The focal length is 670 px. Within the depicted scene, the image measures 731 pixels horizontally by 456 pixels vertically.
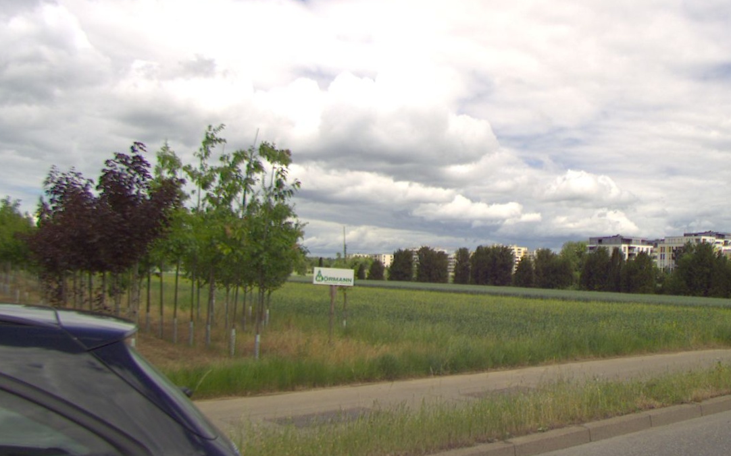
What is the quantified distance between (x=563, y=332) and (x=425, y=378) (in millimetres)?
6156

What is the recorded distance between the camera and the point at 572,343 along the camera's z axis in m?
17.5

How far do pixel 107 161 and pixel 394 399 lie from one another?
10.1m

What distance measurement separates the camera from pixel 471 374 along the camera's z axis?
14510 mm

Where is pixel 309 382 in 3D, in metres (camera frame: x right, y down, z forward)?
(-1.06, 2.86, 12.99)

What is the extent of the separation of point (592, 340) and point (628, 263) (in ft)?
175

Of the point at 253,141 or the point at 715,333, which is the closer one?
the point at 253,141

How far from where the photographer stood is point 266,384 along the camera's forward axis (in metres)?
12.6

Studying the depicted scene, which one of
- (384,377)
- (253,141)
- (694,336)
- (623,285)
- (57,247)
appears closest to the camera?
(384,377)

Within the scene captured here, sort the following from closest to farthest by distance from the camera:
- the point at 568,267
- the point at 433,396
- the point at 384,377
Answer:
the point at 433,396
the point at 384,377
the point at 568,267

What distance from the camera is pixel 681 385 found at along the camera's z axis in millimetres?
7650

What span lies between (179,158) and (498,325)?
460 inches

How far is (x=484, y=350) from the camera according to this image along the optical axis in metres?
15.6

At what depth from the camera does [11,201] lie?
49687 millimetres

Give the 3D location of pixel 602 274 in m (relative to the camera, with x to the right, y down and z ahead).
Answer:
(25.61, 4.73, 69.60)

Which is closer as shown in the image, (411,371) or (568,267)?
(411,371)

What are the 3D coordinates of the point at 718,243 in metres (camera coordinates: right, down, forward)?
(32.90, 1.25, 58.71)

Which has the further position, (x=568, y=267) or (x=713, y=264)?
(x=568, y=267)

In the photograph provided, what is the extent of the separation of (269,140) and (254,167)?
4.51ft

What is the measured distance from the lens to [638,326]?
2097 cm

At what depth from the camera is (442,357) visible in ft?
49.2

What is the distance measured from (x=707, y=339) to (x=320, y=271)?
13.1 meters

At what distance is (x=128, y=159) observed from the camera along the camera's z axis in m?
15.9
